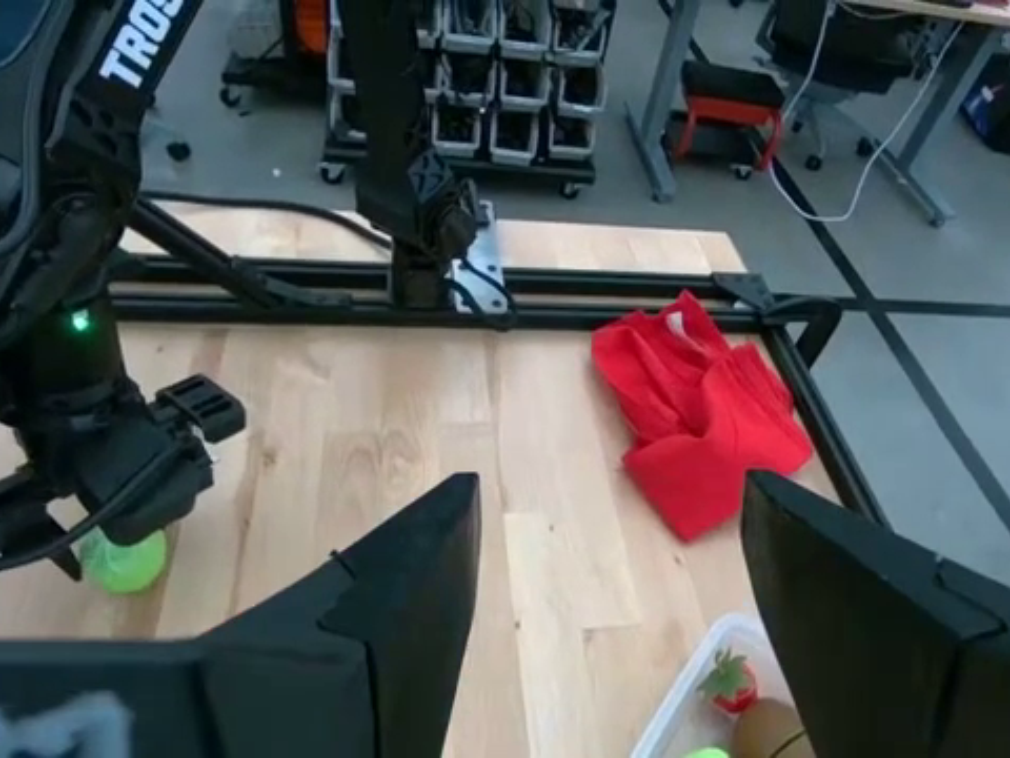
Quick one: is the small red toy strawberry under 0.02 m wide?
nope
